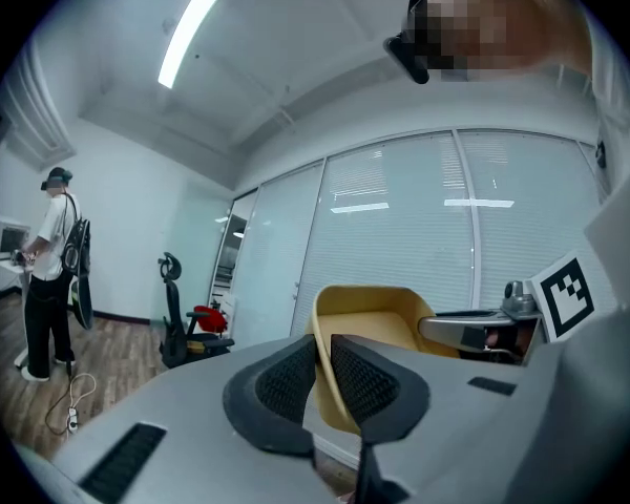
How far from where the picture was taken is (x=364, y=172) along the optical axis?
3.607ft

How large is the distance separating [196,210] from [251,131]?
1.589 m

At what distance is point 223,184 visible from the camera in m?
2.548

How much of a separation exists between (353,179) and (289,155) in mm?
1127

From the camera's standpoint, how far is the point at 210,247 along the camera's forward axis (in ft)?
7.973

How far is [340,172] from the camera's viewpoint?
124.3 cm

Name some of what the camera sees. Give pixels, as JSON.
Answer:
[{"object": "long light", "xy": [183, 36]}, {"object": "black chair", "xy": [175, 327]}]

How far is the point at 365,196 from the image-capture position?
104.3 cm

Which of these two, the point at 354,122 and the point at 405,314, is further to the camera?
the point at 354,122

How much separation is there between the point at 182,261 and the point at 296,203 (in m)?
2.070

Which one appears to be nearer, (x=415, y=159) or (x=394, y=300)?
(x=394, y=300)

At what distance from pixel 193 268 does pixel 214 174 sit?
1637mm

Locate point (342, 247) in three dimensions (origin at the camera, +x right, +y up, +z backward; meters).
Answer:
(0.186, 0.032, -1.049)

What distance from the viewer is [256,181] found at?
2195 mm

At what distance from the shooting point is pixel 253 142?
2609 mm

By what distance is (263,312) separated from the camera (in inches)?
53.70

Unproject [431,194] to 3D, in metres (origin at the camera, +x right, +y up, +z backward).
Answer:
(0.676, 0.342, -0.775)

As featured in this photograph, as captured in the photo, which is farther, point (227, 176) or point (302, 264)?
point (227, 176)
